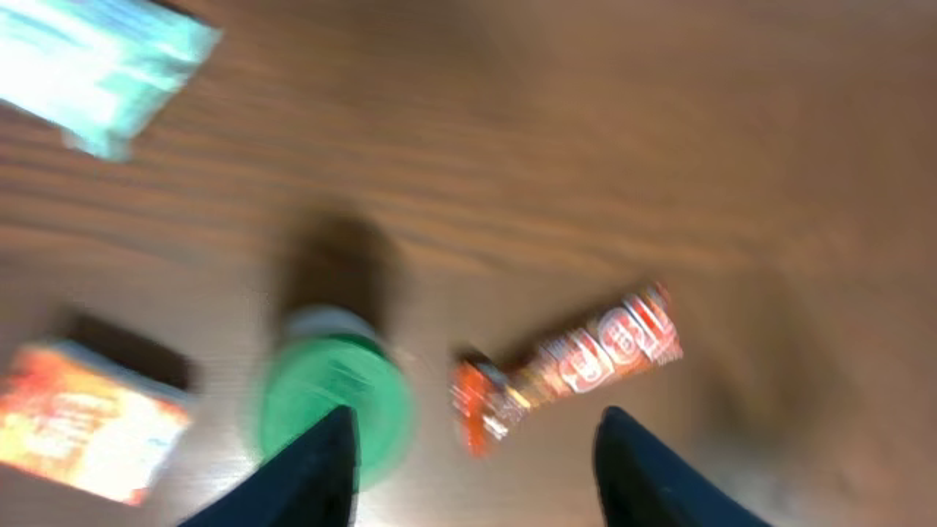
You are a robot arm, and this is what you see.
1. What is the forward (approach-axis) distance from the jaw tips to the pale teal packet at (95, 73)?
17.4 centimeters from the fingertips.
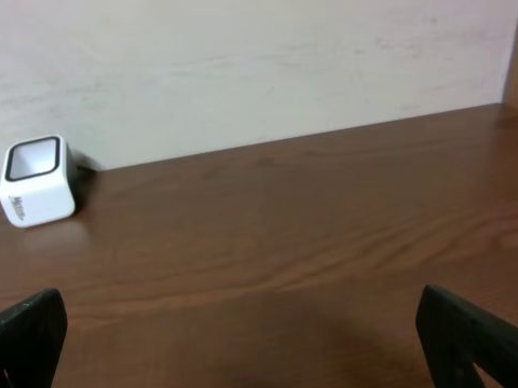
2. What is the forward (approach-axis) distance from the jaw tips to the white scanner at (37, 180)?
34.6 centimeters from the fingertips.
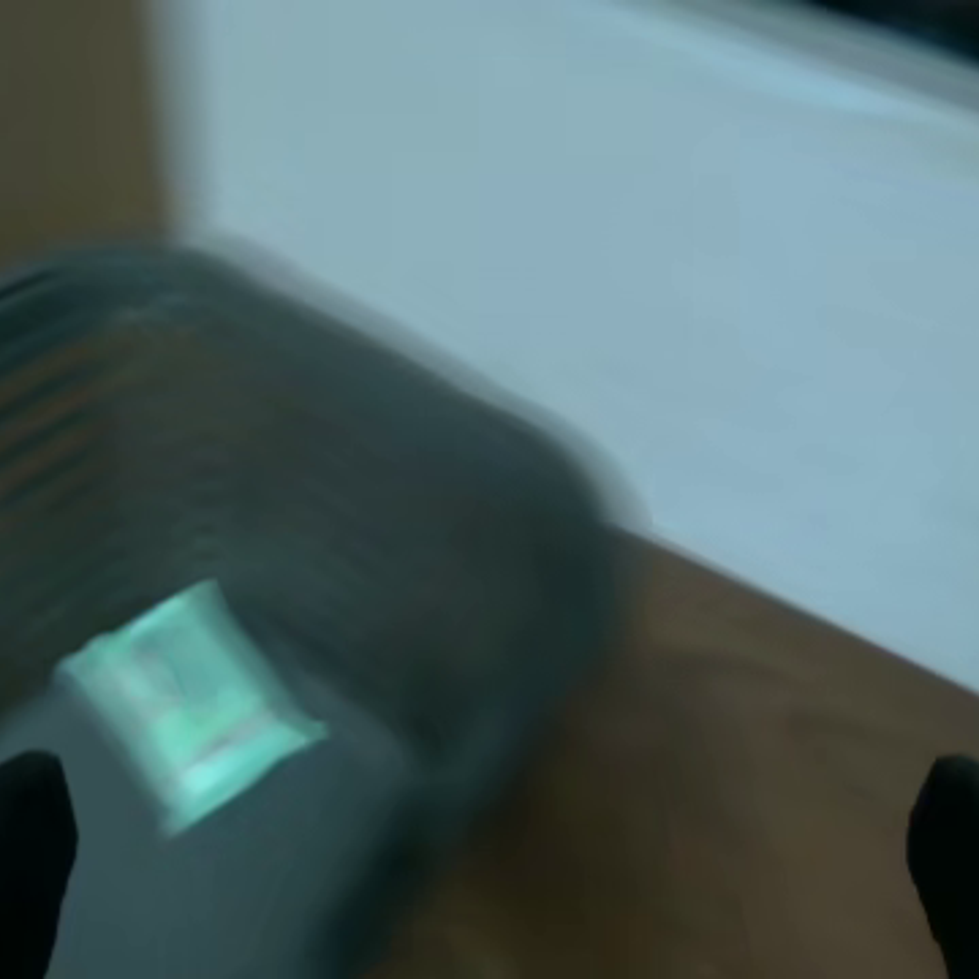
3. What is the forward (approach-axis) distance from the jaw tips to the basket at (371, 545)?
31.8 centimeters from the fingertips.
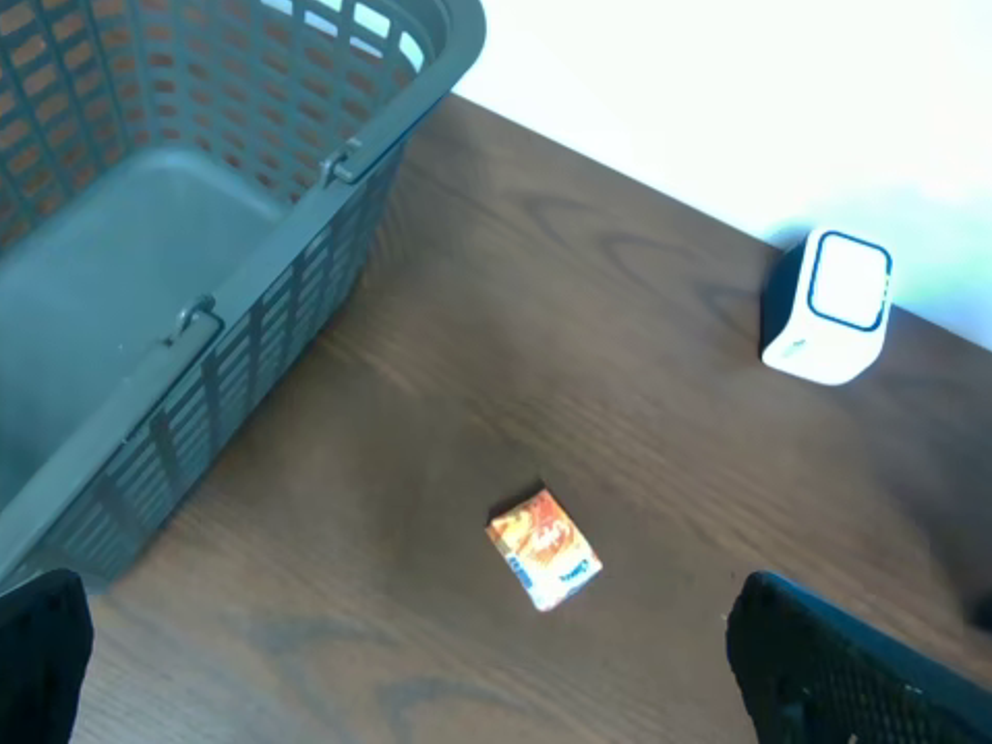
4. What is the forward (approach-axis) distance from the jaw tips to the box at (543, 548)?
31.0 centimeters from the fingertips.
